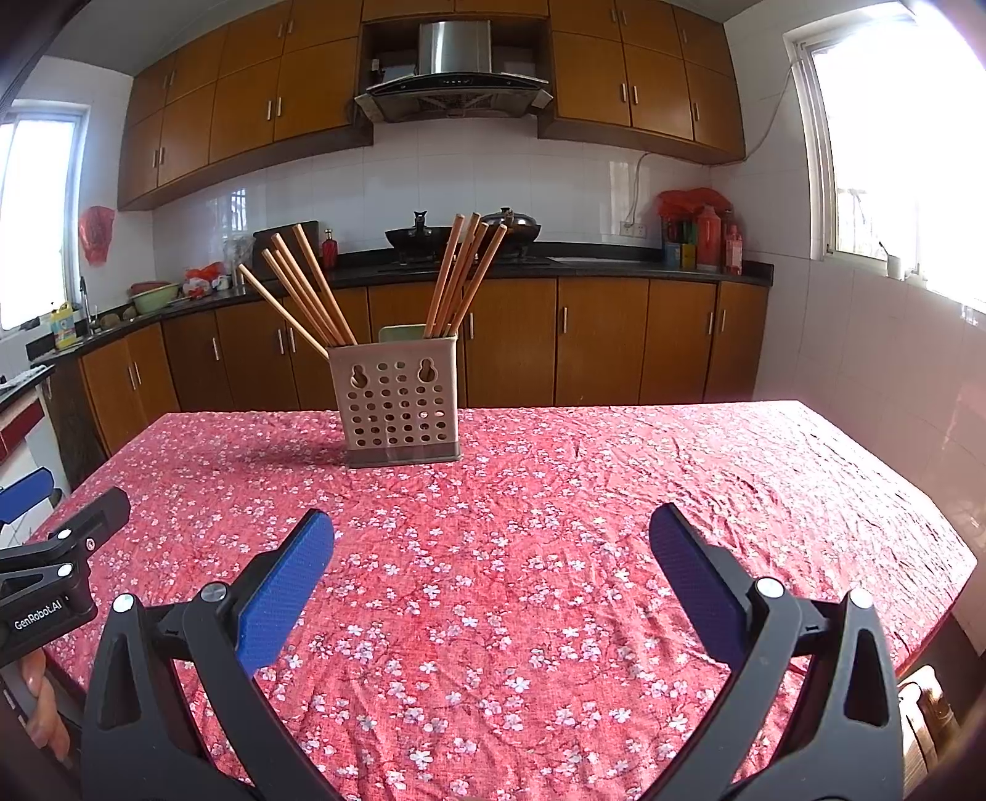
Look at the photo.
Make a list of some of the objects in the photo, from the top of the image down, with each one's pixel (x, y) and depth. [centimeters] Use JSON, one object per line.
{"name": "red plastic bag", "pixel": [676, 204], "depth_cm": 175.7}
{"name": "black wok", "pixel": [523, 229], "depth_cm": 155.1}
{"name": "black cutting board", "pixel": [264, 239], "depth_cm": 171.0}
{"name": "black wok", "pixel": [420, 241], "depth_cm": 152.5}
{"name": "red bottle", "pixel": [708, 243], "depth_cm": 162.0}
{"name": "red bottle", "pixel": [330, 248], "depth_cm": 177.0}
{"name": "wooden chopstick", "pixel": [273, 260], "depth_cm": 27.9}
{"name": "wooden chopstick", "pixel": [455, 289], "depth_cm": 34.1}
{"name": "beige plastic utensil holder", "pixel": [397, 398], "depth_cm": 38.9}
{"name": "red floral tablecloth", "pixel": [501, 621], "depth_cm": 23.3}

